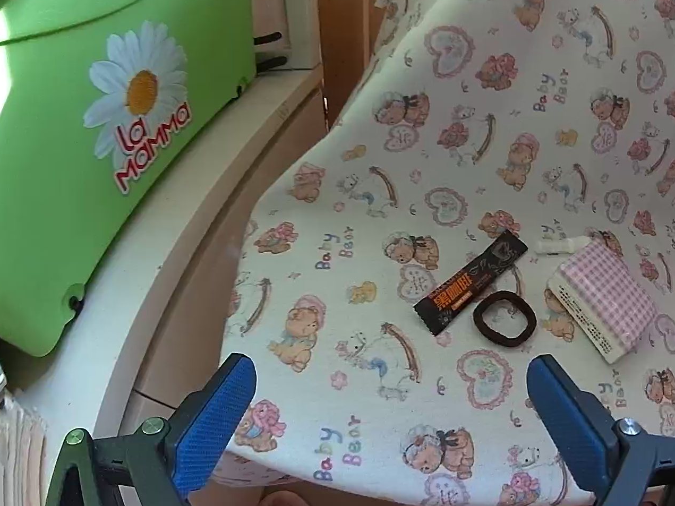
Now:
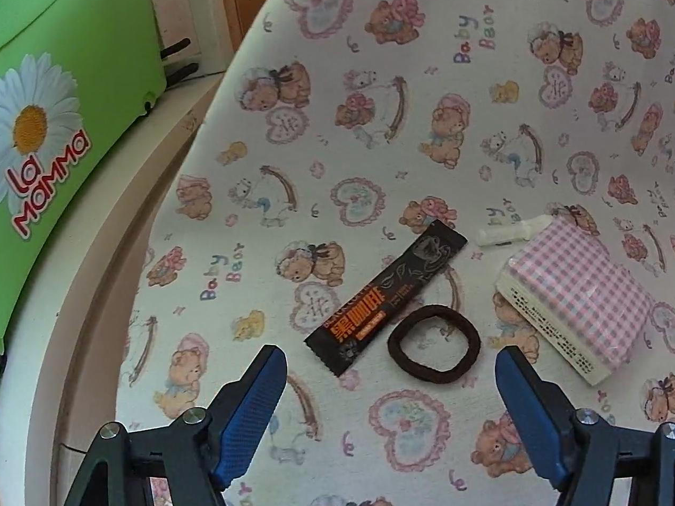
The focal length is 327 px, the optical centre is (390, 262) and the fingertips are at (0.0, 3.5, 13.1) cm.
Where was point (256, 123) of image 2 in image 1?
[380, 133]
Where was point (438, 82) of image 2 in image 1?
[519, 123]
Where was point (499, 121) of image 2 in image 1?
[558, 158]
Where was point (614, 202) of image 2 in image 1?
[637, 231]
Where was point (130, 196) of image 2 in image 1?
[233, 171]
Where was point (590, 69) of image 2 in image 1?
[632, 127]
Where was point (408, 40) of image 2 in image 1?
[503, 87]
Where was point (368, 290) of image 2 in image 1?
[460, 275]
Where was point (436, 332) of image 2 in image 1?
[505, 311]
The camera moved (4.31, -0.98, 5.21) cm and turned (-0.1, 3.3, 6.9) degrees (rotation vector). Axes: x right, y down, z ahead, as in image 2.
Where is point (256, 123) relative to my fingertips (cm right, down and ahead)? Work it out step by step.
Same point in image 1: (380, 133)
Lens distortion: too large to triangulate
Depth by eye ≈ 15.3 cm
Right of the camera ≈ -7.2 cm
Down from the camera ≈ -7.4 cm
Offset = (right, down, depth) - fingertips = (-7.2, -7.4, 15.3) - (0.0, 3.5, 13.1) = (-7.2, -10.9, 2.2) cm
Between the fingers? no
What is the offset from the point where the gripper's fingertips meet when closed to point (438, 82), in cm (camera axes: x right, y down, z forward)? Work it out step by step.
Same point in image 1: (519, 123)
Lens distortion: too large to triangulate
Depth by eye ≈ 16.8 cm
Right of the camera ≈ 2.8 cm
Down from the camera ≈ -10.4 cm
Offset = (right, down, depth) - fingertips = (2.8, -10.4, 16.8) - (0.0, 3.5, 13.1) = (2.8, -13.9, 3.7) cm
Between the fingers? no
